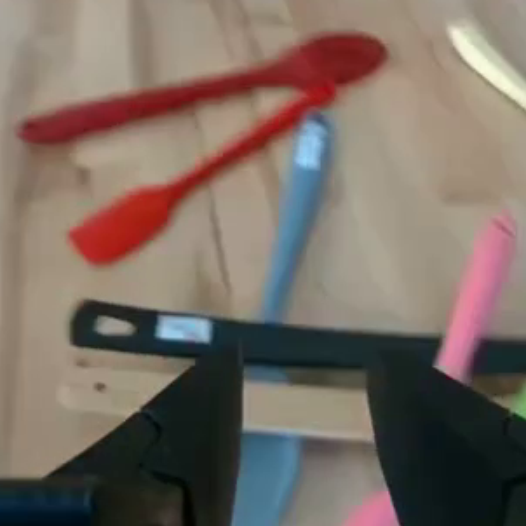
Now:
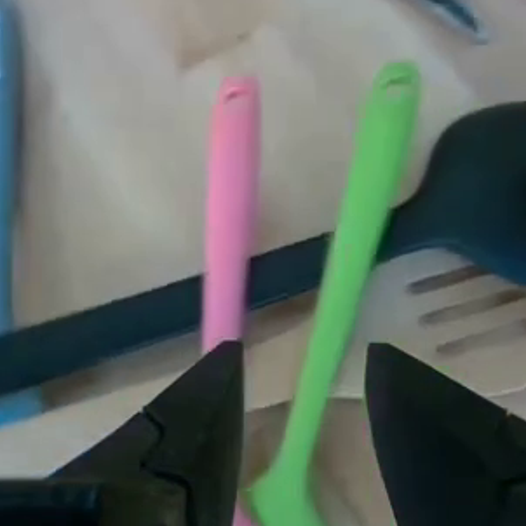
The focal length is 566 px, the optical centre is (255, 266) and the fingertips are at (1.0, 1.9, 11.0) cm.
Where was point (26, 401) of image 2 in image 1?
[276, 372]
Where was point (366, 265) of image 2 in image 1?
out of view
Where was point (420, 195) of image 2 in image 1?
out of view
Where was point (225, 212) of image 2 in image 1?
[472, 298]
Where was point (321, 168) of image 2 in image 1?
out of view
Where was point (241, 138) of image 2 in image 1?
[496, 256]
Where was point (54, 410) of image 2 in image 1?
[295, 386]
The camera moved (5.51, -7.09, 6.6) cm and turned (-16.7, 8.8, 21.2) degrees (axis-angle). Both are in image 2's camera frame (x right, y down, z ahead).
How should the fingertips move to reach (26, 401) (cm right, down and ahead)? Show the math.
Match in image 1: (276, 372)
Lens distortion: small
With the camera's turn undone = (276, 372) rotated by (16.7, -8.8, -21.2) degrees = (197, 210)
Parallax in y = 210 - 401 = -191 px
Pixels from centre = 210 - 266 = -56 px
Depth = (focal length * move down - pixels from centre * move ahead) / parallax = (566 * (-7.09) - (-56) * 6.6) / (-191) = (-4012.94 - (-369.6)) / (-191) = -3643.34 / (-191) = 19.1 cm
Right of the camera = (x - centre x) * depth / focal length = (26 - 255) * 19.1 / 566 = -7.7 cm
Down from the camera = (y - centre y) * depth / focal length = (401 - 266) * 19.1 / 566 = 4.6 cm
From the fingertips = (right, down, depth) - fingertips = (-7.7, 4.6, 19.1) - (1.0, 1.9, 11.0) = (-8.7, 2.7, 8.1) cm
Between the fingers? no
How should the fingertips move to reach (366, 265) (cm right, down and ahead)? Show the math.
Match in image 1: out of view, so can't triangulate
Estimated depth ~ 18.0 cm
Right of the camera = (x - centre x) * depth / focal length = (366 - 255) * 18.0 / 566 = 3.5 cm
Down from the camera = (y - centre y) * depth / focal length = (265 - 266) * 18.0 / 566 = 0.0 cm
From the fingertips = (right, down, depth) - fingertips = (3.5, 0.0, 18.0) - (1.0, 1.9, 11.0) = (2.5, -1.9, 7.0) cm
Between the fingers? no
